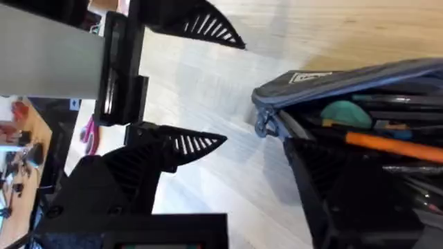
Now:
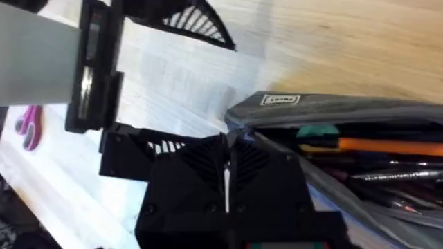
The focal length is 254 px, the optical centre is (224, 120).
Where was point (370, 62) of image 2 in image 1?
[404, 54]
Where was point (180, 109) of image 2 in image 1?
[211, 115]
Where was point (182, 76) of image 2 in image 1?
[213, 83]
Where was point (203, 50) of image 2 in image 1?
[232, 57]
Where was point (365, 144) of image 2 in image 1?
[393, 141]
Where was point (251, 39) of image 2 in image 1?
[276, 41]
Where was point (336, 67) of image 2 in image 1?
[365, 62]
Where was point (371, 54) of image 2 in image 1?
[404, 45]
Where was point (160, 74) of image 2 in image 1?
[194, 82]
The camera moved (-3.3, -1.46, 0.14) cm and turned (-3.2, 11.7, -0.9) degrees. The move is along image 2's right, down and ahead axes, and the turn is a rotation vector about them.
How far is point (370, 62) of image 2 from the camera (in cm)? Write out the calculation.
Match in image 1: (404, 54)
Lens distortion: small
Corrected for the turn = (404, 54) rotated by (3.2, -11.7, 0.9) degrees = (338, 49)
Shift in x = 338 - 370 = -32 px
Pixels from centre = 338 - 224 = 114 px
Depth = (focal length * move right - pixels from centre * move ahead) / shift = (254 * (-3.3) - 114 * 0.14) / (-32) = (-838.2 - 15.96) / (-32) = -854.16 / (-32) = 26.7 cm
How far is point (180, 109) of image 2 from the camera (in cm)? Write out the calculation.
Match in image 1: (211, 115)
Lens distortion: small
Corrected for the turn = (211, 115) rotated by (3.2, -11.7, 0.9) degrees = (158, 100)
Shift in x = 158 - 180 = -22 px
Pixels from centre = 158 - 224 = -66 px
Depth = (focal length * move right - pixels from centre * move ahead) / shift = (254 * (-3.3) - (-66) * 0.14) / (-22) = (-838.2 - (-9.24)) / (-22) = -828.96 / (-22) = 37.7 cm
